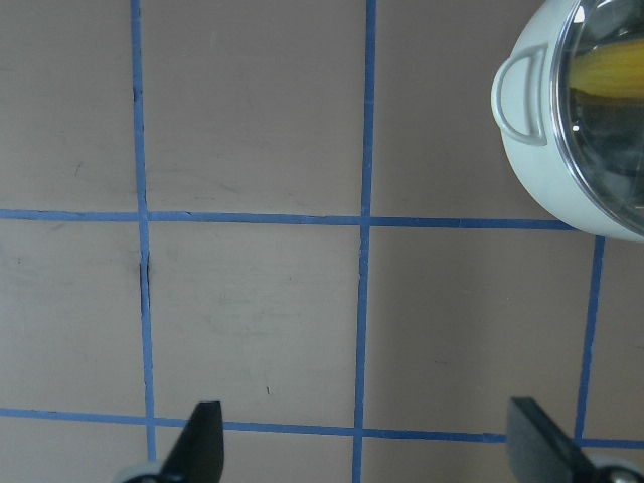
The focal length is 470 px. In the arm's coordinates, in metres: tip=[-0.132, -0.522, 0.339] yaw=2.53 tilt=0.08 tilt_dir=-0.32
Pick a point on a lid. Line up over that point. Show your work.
Lid: pixel (598, 93)
Where the gripper would land: (360, 256)
Offset right in the picture ≈ 0.200 m
Offset up in the picture ≈ 0.150 m
Picture right, in the arm's axes = (cos(yaw), sin(yaw)) = (cos(2.53), sin(2.53)) = (-0.819, 0.574)
Picture up, in the arm's axes = (-sin(yaw), cos(yaw)) = (-0.574, -0.819)
Move = offset right * picture right + offset up * picture up = 0.200 * (-0.819, 0.574) + 0.150 * (-0.574, -0.819) = (-0.250, -0.008) m
Target = tip + move = (-0.132, -0.522) + (-0.250, -0.008) = (-0.382, -0.530) m
Distance to move = sqrt((-0.250)^2 + (-0.008)^2) = 0.250 m
Lined up before the move (within 0.02 m)? 0.250 >= 0.02, so no
